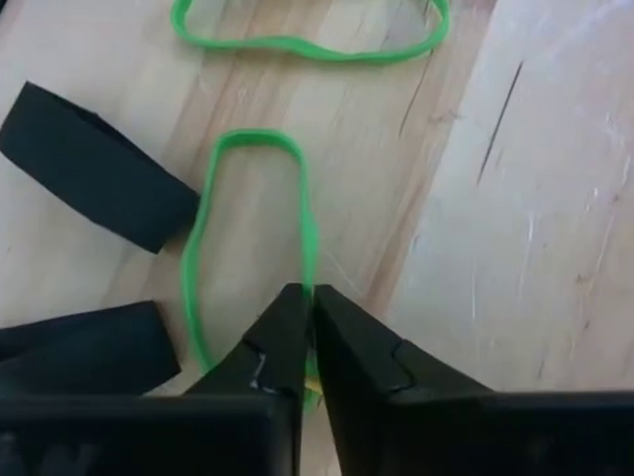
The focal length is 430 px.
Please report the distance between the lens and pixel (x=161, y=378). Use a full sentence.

From the viewpoint of this photo, pixel (x=161, y=378) is 0.095 meters away.

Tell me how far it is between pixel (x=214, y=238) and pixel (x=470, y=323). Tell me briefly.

As the crow flies, pixel (x=214, y=238) to pixel (x=470, y=323) is 0.061 meters.

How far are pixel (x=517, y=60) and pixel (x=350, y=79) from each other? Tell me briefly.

The estimated distance from pixel (x=350, y=79) to pixel (x=517, y=60) is 0.040 meters.

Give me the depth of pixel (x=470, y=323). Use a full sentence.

Seen from the camera, pixel (x=470, y=323) lies at a depth of 0.099 meters.

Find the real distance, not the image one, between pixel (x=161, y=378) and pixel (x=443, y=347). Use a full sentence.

The real-world distance between pixel (x=161, y=378) and pixel (x=443, y=347) is approximately 0.064 meters.

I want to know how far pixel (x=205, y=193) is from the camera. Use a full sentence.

The distance between the camera and pixel (x=205, y=193) comes out to 0.099 meters.

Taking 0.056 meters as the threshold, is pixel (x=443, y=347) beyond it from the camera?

Yes

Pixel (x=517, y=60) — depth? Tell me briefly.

Pixel (x=517, y=60) sits 0.106 meters from the camera.

